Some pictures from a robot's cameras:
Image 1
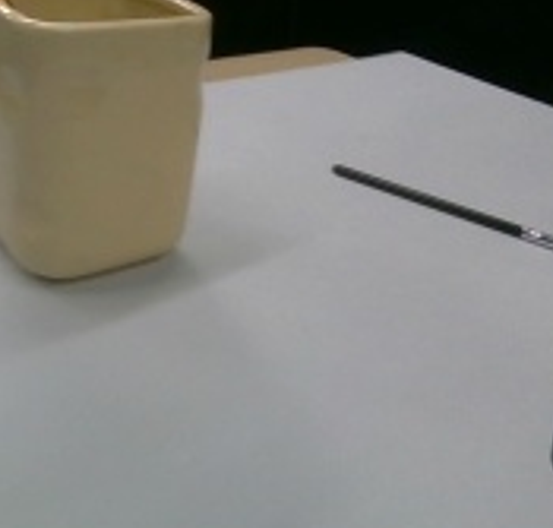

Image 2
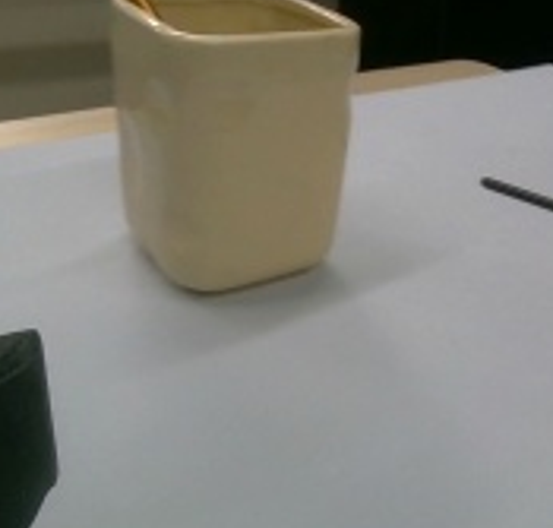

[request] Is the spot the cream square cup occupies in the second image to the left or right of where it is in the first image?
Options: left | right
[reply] right
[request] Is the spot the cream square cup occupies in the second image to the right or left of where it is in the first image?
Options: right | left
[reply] right
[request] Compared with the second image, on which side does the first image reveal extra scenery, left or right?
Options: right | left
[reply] right
